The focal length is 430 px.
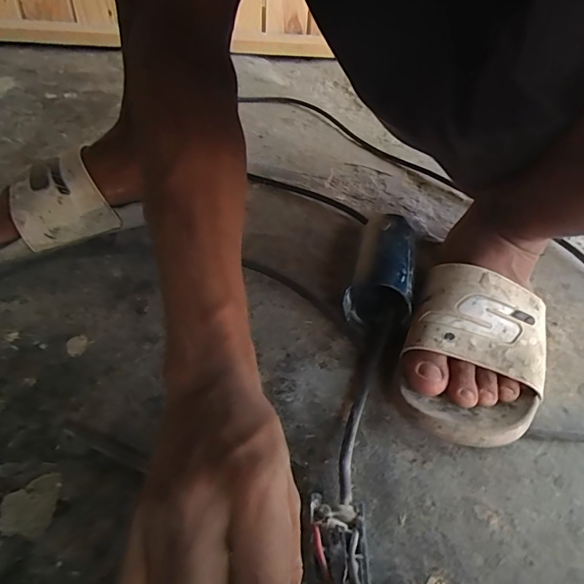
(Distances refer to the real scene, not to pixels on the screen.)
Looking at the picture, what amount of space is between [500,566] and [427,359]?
0.129m

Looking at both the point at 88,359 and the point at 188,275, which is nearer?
the point at 188,275

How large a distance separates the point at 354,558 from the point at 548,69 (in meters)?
0.267

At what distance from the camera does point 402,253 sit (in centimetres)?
35.1

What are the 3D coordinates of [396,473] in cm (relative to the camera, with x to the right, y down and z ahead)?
(7.0, 12.1, 28.4)

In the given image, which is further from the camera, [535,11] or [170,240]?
[170,240]

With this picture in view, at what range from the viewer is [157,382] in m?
0.314

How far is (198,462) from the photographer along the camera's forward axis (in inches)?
7.40

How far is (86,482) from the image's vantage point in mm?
264

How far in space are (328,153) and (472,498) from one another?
1.543 ft

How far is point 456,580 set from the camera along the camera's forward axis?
0.243 m

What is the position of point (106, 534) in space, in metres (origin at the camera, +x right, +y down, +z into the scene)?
(-0.107, 0.140, 0.246)

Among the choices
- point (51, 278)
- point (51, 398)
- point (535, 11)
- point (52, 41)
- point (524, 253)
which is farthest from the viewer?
point (52, 41)

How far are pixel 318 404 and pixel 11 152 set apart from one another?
51.8 centimetres

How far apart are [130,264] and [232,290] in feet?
0.594

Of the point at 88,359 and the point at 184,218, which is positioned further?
the point at 88,359

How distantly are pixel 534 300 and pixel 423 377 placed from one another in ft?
0.387

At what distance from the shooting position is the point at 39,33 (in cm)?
92.6

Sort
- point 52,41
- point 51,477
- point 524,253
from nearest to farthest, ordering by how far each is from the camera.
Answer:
1. point 51,477
2. point 524,253
3. point 52,41

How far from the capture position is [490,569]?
0.249 m

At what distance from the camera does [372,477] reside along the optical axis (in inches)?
11.01

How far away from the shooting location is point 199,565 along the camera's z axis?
16.5 cm

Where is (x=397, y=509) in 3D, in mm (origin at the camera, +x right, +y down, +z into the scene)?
(66, 137, 267)
